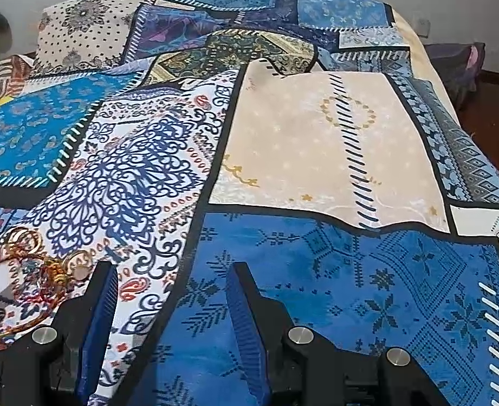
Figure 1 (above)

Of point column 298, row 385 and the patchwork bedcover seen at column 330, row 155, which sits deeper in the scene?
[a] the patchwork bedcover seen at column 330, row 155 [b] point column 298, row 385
a

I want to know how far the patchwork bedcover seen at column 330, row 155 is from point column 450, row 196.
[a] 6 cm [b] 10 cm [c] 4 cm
b

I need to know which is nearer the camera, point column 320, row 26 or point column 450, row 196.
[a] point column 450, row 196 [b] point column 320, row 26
a

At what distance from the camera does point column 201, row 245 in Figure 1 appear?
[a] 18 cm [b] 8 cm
a

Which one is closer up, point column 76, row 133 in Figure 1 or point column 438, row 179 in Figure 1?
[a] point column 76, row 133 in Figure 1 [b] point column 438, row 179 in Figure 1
b

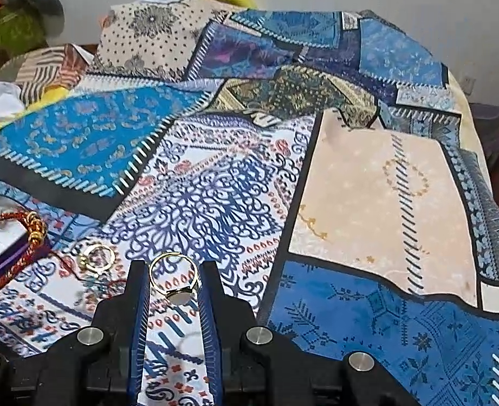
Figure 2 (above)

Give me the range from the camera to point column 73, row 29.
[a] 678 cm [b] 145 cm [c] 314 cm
b

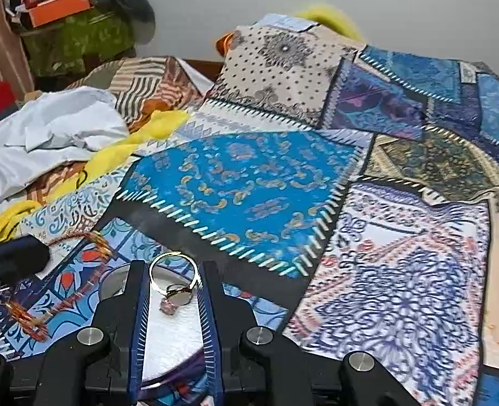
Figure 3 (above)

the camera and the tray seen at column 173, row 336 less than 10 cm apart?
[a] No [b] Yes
a

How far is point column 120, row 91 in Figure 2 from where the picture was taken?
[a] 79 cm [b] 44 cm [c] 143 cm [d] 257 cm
b

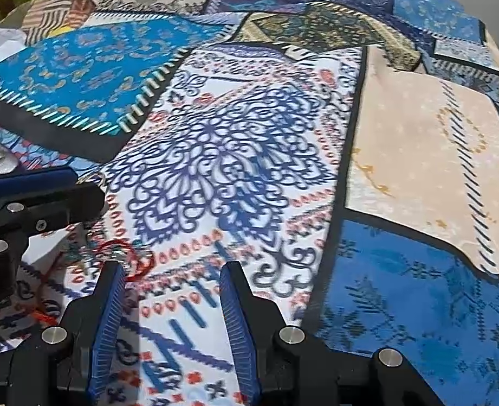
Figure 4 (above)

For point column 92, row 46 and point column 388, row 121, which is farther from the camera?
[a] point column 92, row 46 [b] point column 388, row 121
a

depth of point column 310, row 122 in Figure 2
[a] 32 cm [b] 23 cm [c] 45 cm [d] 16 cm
a

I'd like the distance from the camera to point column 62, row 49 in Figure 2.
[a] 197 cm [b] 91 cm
b

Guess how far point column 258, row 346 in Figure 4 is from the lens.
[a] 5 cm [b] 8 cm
b

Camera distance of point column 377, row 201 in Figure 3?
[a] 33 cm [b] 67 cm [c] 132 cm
a

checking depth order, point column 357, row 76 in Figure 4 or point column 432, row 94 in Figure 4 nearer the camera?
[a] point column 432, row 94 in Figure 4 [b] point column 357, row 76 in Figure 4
b

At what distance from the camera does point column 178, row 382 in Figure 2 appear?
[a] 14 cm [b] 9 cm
a

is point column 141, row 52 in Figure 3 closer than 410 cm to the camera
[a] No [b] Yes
b

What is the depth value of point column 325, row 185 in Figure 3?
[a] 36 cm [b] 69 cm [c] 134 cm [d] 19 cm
a

